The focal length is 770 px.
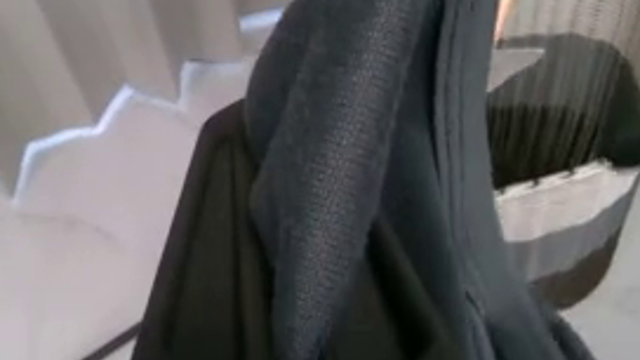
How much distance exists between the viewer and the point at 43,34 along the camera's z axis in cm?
140.5

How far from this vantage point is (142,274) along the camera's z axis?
1421 millimetres

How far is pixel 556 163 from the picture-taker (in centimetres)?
142.8

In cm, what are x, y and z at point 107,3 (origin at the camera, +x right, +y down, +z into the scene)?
(-42.3, -35.1, 146.6)

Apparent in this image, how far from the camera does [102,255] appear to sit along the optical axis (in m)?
1.455

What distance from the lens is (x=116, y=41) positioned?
1.551 meters

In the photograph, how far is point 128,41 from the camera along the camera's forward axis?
5.100ft

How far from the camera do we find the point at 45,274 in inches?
56.43

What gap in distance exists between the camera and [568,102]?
139.7 cm

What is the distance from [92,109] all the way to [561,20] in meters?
0.937

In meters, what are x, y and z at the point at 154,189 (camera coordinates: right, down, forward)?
(-0.342, 0.020, 1.543)

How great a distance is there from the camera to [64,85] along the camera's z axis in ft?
5.004

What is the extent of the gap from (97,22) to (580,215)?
96.6 cm

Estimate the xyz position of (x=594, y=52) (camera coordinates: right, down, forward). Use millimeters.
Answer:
(435, -207, 1312)
